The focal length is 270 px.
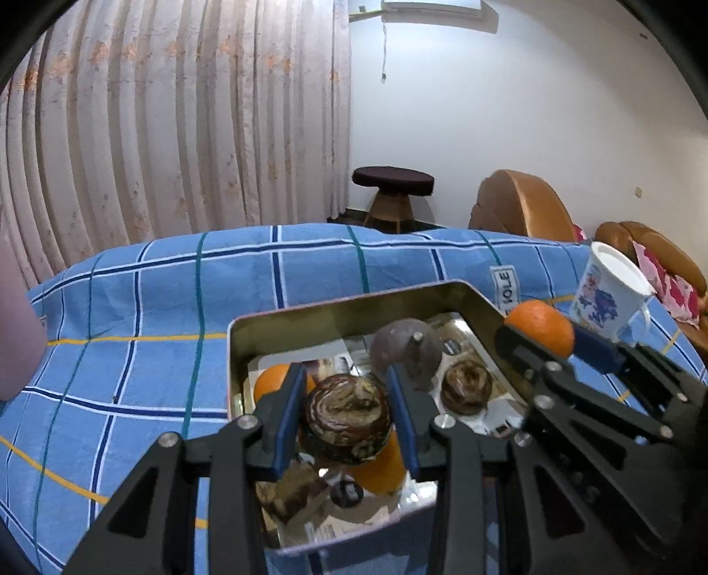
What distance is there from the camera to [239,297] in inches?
9.09

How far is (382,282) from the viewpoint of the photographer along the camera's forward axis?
0.801 ft

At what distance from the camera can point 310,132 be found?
5.260 feet

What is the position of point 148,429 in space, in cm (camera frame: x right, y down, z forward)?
(-14.4, 9.3, 14.2)

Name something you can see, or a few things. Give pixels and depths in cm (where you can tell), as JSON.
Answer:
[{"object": "small orange", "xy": [269, 387]}, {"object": "brown shrivelled fruit", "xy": [466, 387], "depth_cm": 16.2}, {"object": "brown mottled fruit", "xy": [348, 417], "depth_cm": 9.3}, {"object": "grey-purple round fruit", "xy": [405, 349], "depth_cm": 16.1}]

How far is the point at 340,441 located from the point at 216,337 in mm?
175

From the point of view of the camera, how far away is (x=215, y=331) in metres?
0.224

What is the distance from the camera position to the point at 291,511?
9.6cm

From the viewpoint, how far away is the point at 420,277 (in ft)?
0.814

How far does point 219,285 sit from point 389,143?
90.78 inches

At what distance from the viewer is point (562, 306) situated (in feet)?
0.870

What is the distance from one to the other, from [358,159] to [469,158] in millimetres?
976

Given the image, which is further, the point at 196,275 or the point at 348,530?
the point at 196,275

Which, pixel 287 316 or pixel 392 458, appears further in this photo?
pixel 287 316

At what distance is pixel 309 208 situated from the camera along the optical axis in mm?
1928

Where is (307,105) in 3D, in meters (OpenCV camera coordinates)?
(-0.264, -1.344, 1.483)

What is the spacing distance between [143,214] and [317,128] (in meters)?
1.355

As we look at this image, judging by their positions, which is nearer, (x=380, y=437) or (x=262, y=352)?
(x=380, y=437)
